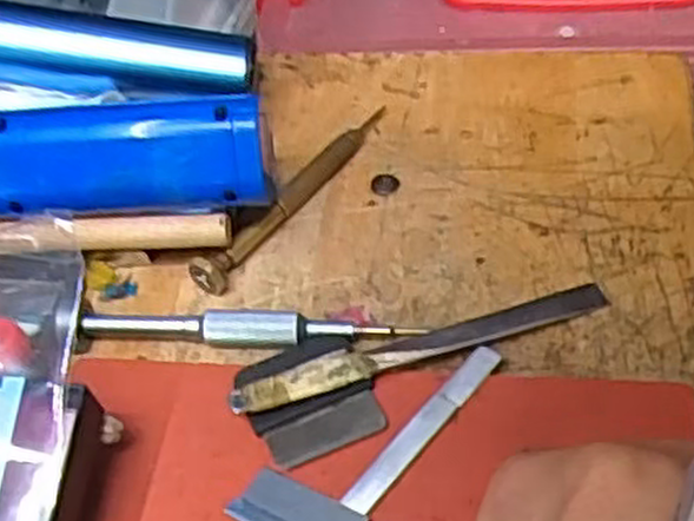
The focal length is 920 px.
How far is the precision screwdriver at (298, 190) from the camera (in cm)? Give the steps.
Edge pixels: (193, 281), (384, 113)
Real size parallel to the image plane ≈ 9.3 cm
Size in the image = √((384 − 193)² + (281 − 113)²) = 254 px
Distance = focal length × real size / size in the image = 920 × 9.3 / 254 = 33.7 cm
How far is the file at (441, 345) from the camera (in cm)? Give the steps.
Edge pixels: (230, 404), (601, 290)
Real size parallel to the image plane ≈ 12.3 cm
Size in the image = √((601 − 230)² + (404 − 290)²) = 388 px
Distance = focal length × real size / size in the image = 920 × 12.3 / 388 = 29.2 cm
